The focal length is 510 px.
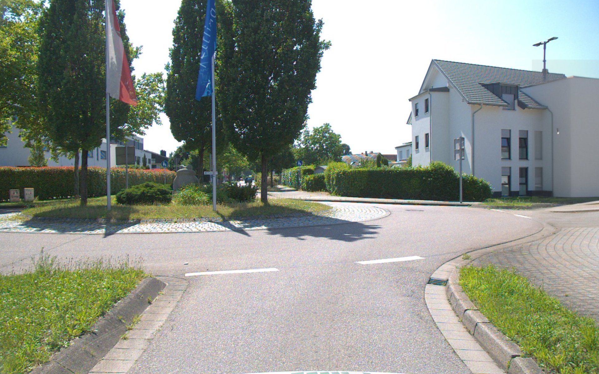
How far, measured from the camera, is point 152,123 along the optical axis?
1432 inches

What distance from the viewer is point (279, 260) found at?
9.25 meters

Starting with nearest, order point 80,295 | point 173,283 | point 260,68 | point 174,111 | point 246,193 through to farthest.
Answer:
1. point 80,295
2. point 173,283
3. point 260,68
4. point 246,193
5. point 174,111

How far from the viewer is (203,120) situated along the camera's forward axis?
958 inches

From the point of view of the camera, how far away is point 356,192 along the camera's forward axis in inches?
1475

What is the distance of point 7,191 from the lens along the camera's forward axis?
127 ft

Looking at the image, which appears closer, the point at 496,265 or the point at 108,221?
the point at 496,265

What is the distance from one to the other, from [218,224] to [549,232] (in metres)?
9.34

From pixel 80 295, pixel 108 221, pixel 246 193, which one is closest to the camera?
pixel 80 295

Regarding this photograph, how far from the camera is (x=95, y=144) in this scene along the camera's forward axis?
63.0 feet

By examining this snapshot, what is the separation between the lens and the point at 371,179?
36.3 metres

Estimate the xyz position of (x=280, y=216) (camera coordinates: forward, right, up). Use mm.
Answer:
(16811, -622, -940)

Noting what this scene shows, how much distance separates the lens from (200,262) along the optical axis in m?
9.13

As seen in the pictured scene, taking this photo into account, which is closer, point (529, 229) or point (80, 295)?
point (80, 295)

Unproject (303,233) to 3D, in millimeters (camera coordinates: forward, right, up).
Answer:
(13117, 96, -1146)

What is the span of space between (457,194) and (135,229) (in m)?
25.0

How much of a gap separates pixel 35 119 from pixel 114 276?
92.2ft

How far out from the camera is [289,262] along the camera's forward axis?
9040 millimetres

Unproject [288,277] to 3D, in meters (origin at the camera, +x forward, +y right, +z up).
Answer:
(7.93, -0.17, -1.35)

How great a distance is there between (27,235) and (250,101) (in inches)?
321

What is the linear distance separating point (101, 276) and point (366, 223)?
1031 centimetres

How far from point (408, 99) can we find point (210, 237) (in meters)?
37.4

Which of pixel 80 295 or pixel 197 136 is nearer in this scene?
pixel 80 295
